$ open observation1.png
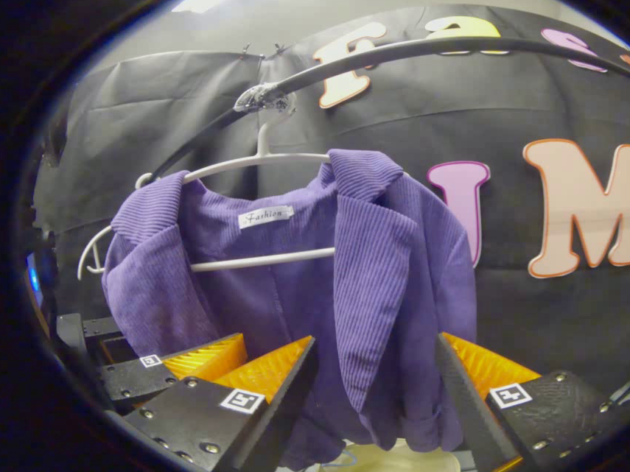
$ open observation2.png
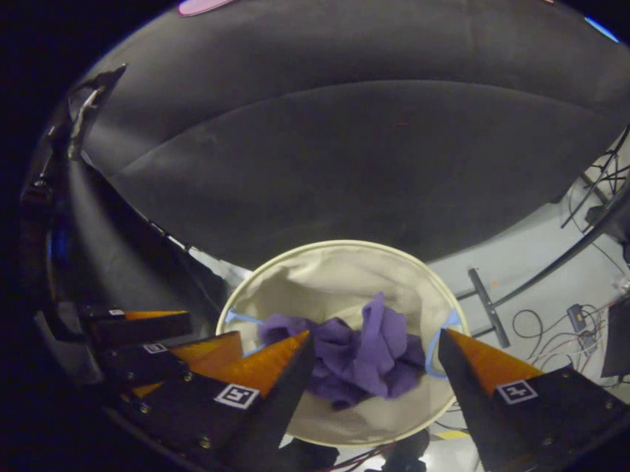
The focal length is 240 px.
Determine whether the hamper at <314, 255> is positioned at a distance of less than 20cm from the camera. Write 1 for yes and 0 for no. 0
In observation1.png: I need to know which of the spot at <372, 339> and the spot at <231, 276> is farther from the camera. The spot at <231, 276>
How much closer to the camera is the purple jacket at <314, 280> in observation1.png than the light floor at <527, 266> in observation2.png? 41.1cm
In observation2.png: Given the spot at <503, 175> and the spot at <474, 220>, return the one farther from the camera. The spot at <474, 220>
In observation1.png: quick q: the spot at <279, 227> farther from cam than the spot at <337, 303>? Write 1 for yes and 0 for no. 1
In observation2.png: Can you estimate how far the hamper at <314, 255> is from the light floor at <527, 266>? Approximately 83.4cm
